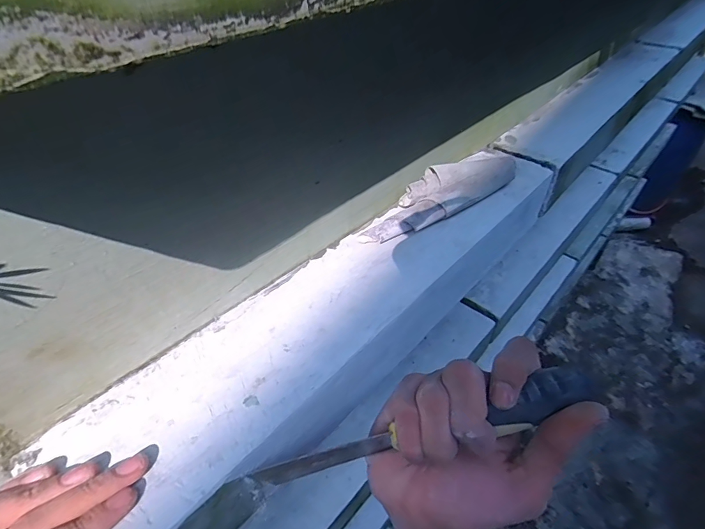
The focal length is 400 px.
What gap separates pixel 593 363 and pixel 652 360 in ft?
0.838

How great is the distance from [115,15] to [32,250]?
0.143 m

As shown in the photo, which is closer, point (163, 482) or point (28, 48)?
point (28, 48)

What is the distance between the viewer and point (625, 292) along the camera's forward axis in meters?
2.112

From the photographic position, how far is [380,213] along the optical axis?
39.4 cm

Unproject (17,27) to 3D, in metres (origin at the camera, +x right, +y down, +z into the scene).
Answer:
(-0.063, -0.045, 0.075)

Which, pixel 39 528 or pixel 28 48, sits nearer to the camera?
pixel 28 48

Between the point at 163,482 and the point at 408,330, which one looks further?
the point at 408,330

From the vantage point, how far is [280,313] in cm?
30.0

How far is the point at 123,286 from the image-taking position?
224 millimetres

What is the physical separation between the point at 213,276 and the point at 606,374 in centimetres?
199.9

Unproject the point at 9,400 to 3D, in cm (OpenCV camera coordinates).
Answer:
(-17.6, 7.0, 20.5)

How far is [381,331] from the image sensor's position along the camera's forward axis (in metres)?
0.293

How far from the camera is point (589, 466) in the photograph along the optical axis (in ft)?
4.855

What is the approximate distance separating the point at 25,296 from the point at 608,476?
1839 mm

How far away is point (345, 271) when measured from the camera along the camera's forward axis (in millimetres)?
335

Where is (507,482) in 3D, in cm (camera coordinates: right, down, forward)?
(8.1, 11.3, 20.7)

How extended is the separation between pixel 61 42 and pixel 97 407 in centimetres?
23.0

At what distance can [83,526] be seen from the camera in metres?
0.188

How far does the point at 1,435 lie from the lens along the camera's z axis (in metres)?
0.210

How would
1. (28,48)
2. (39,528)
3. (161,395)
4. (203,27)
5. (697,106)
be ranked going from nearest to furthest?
(28,48), (203,27), (39,528), (161,395), (697,106)

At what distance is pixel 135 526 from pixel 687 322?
243.9cm

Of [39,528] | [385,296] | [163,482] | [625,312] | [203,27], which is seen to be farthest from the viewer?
[625,312]
